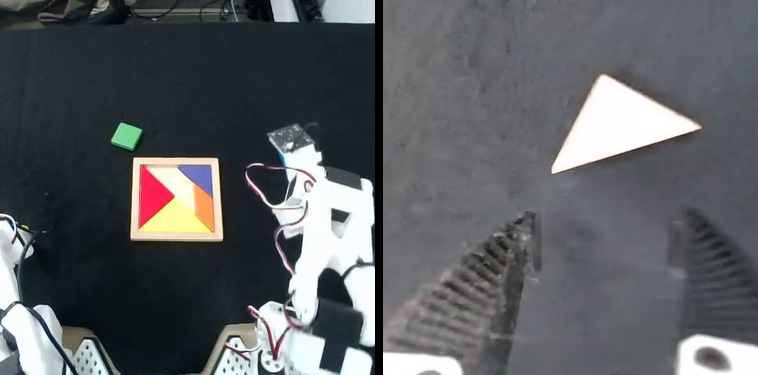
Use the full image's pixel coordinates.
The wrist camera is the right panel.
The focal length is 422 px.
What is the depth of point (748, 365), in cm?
7.3
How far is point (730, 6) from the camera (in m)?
0.13
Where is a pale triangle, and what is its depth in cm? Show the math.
Location: (620, 130)
Edge pixels: (603, 75), (627, 151)
Apparent size = √((627 - 603)² + (151 - 75)²) = 80 px
Real size ≈ 2.7 cm
Depth = focal length · real size / apparent size = 422 · 2.7 / 80 = 14.2 cm
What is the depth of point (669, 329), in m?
0.18
